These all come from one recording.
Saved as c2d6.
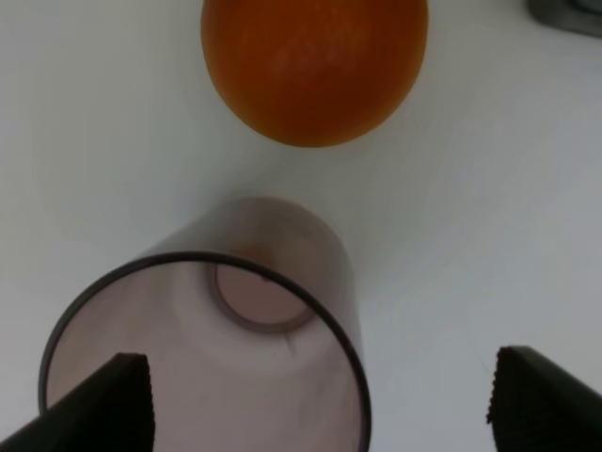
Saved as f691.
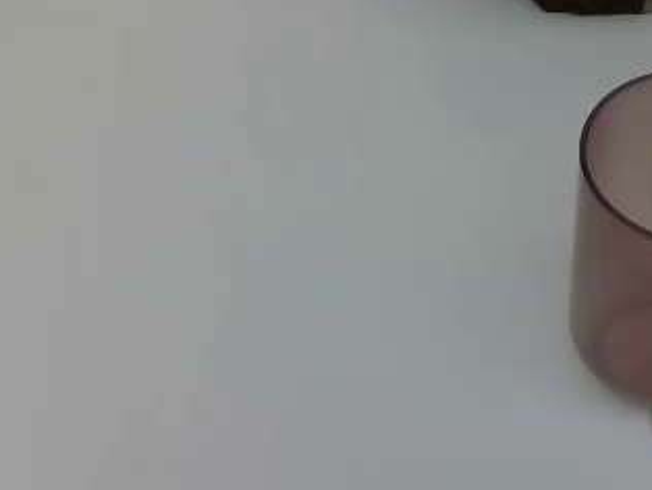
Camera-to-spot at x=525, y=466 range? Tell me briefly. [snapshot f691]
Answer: Around 41.2 centimeters.
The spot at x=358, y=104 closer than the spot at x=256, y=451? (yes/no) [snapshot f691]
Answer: no
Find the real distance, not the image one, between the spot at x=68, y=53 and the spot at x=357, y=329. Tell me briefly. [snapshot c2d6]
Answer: Roughly 16.0 centimeters in a straight line.
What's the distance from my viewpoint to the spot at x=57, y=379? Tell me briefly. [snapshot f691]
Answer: About 44.9 centimeters from the camera.
